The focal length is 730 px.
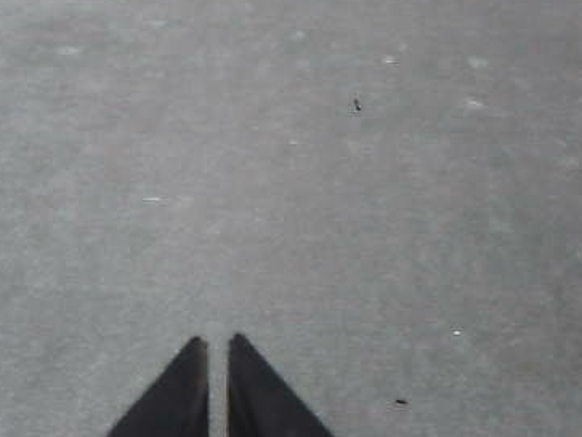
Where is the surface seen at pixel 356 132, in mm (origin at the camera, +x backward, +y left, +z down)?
(-448, -40, -53)

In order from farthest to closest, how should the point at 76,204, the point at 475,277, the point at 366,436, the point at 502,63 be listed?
the point at 502,63, the point at 76,204, the point at 475,277, the point at 366,436

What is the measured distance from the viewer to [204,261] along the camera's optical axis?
0.333 metres

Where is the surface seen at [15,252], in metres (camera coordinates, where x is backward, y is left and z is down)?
(-0.328, 0.127, 0.016)

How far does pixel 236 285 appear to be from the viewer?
321mm

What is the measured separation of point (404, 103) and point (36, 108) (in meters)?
0.239

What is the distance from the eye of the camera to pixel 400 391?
0.922 feet

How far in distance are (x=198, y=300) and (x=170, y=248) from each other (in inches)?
1.49

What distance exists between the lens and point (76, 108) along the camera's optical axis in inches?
17.73

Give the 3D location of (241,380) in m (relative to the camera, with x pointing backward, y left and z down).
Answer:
(-0.105, 0.007, 0.023)

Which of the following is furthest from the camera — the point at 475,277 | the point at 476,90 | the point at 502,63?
the point at 502,63

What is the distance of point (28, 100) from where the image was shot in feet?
1.492

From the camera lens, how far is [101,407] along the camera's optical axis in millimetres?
261

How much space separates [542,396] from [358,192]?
14.4cm

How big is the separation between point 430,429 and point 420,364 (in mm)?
31

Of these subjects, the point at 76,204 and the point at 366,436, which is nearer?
the point at 366,436

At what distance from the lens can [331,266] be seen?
33.9cm

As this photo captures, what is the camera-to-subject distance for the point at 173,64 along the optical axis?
51.4 cm

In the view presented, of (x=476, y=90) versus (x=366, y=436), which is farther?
(x=476, y=90)

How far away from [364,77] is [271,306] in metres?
0.252

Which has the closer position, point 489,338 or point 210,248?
point 489,338

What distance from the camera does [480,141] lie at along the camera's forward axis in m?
0.448

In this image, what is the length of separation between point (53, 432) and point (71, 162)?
0.185 meters
